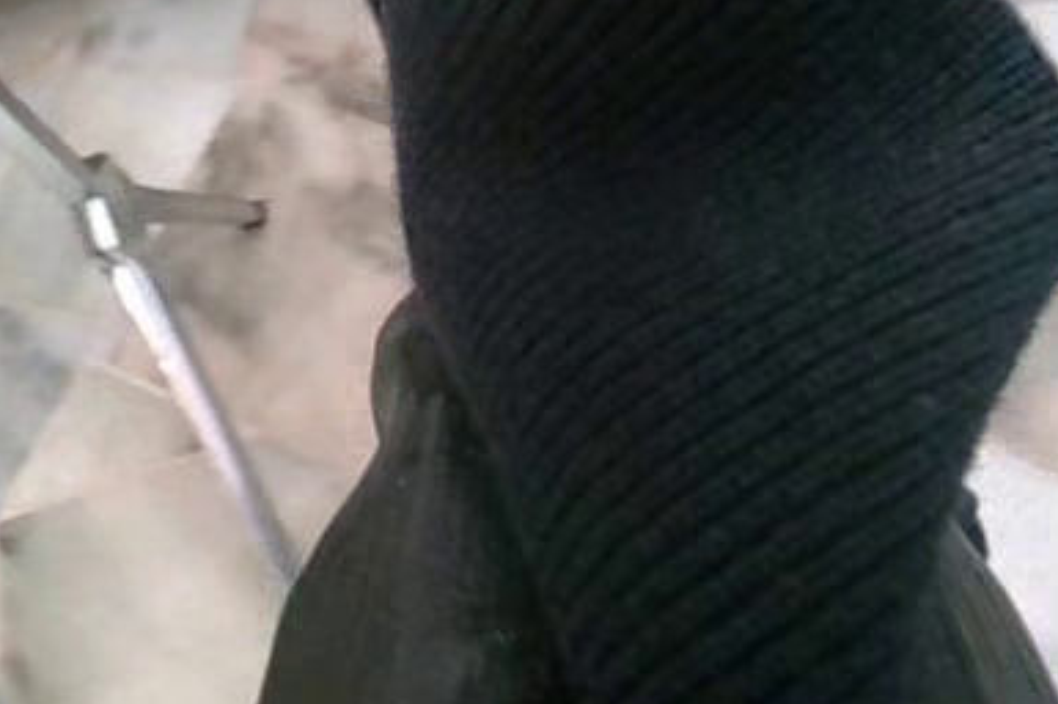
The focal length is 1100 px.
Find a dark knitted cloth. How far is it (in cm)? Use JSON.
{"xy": [751, 174], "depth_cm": 6.0}
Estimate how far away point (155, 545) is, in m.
0.858
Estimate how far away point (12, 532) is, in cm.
88.5
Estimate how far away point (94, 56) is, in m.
1.190
